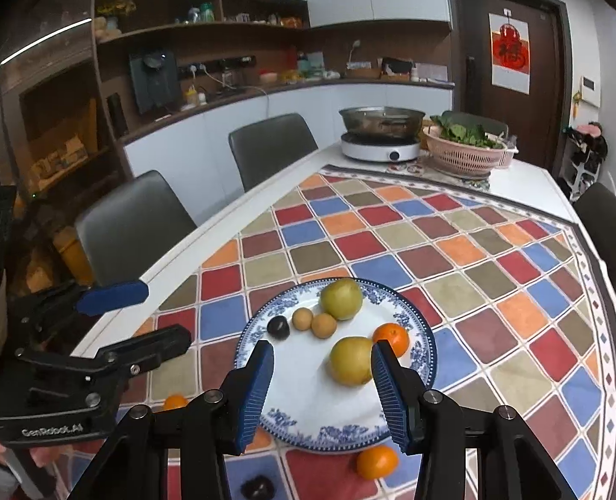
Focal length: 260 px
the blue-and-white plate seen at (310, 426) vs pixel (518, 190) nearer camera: the blue-and-white plate seen at (310, 426)
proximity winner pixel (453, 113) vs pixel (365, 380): pixel (365, 380)
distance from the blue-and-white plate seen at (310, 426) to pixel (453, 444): 7.7 in
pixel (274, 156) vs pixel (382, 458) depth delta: 30.0 in
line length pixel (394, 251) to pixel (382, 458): 12.1 in
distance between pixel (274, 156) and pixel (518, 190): 32.0 in
